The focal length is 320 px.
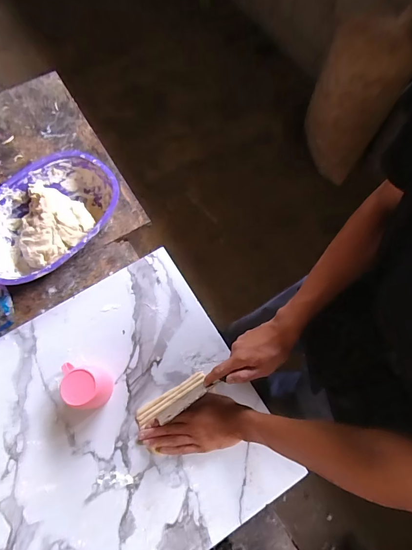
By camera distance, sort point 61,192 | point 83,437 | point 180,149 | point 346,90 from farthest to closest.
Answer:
point 180,149
point 346,90
point 61,192
point 83,437

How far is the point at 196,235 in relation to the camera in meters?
1.59

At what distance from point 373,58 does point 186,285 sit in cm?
124.6

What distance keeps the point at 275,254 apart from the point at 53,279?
1134 mm

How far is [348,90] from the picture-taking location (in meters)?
1.37

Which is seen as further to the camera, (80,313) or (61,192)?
(61,192)

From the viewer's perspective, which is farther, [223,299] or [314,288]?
[223,299]

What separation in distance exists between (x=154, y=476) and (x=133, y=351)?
8.34 inches

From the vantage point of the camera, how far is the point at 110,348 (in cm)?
60.6

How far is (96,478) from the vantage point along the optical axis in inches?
20.85

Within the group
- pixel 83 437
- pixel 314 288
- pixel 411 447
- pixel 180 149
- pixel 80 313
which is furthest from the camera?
pixel 180 149

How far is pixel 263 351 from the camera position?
496 millimetres

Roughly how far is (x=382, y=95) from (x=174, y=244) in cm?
109.7

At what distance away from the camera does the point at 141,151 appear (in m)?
1.79

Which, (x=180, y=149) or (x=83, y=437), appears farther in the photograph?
(x=180, y=149)

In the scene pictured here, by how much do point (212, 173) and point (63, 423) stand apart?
1562 mm

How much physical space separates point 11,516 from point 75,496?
10.2 centimetres

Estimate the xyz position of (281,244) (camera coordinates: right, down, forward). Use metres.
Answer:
(0.371, -0.144, 1.591)

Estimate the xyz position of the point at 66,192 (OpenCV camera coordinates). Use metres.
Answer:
(-0.308, -0.181, 0.735)

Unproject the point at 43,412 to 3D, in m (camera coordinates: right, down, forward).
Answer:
(-0.285, 0.242, 0.567)

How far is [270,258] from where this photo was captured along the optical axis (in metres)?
1.59

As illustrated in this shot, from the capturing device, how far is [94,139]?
0.81m

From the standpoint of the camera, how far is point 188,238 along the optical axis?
5.237 feet
